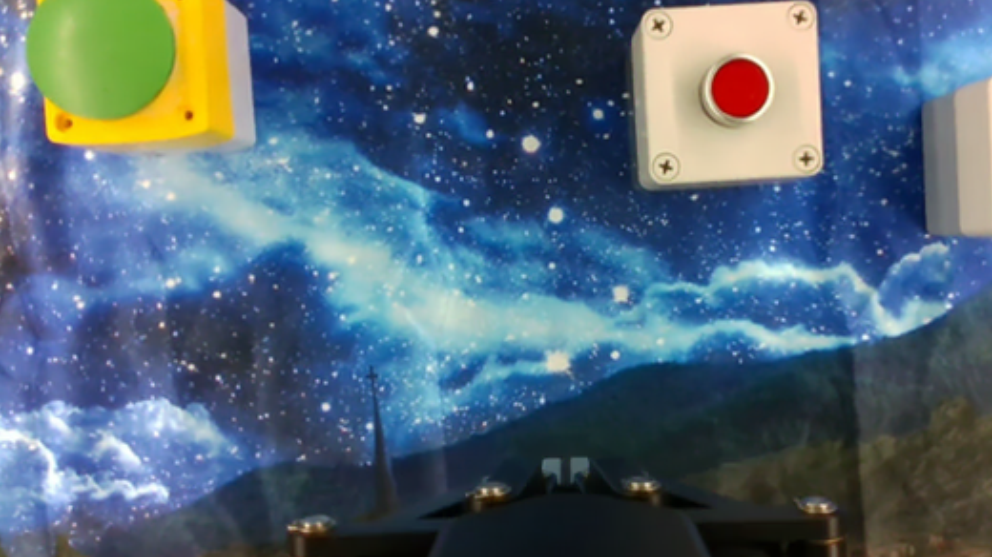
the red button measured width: 27 millimetres
